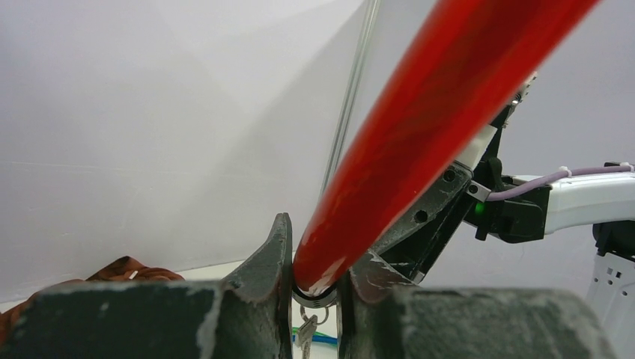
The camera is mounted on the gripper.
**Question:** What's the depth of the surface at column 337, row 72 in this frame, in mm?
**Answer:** approximately 1043 mm

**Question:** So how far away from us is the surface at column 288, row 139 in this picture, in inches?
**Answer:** approximately 38.0 in

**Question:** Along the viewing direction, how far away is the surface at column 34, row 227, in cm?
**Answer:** approximately 56.9 cm

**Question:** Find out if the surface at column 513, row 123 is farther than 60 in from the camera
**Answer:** no

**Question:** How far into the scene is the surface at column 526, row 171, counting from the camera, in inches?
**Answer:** approximately 30.6 in

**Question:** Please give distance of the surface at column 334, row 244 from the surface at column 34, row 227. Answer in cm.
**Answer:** approximately 71.3 cm

